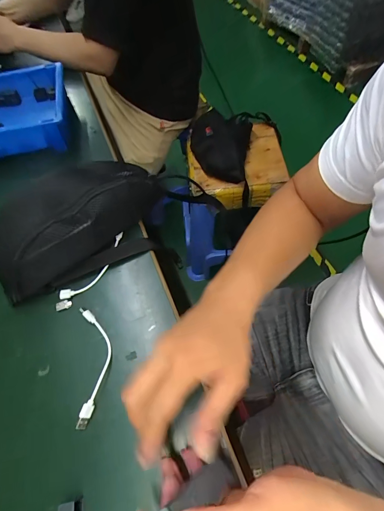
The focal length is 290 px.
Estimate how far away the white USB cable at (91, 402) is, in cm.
36.6
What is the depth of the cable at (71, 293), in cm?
43.7
